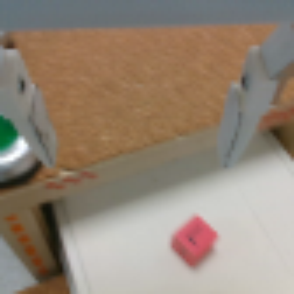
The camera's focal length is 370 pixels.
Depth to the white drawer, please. 0.412 meters.
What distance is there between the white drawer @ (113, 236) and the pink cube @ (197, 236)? 0.094 meters.
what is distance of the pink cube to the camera 0.389 meters.
